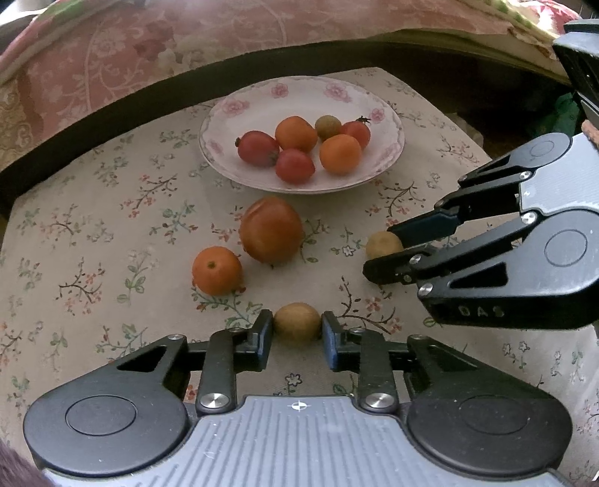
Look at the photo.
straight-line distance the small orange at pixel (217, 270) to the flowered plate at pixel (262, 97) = 8 inches
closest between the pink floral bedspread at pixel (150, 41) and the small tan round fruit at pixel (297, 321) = the small tan round fruit
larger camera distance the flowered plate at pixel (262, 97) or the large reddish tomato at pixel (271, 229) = the flowered plate
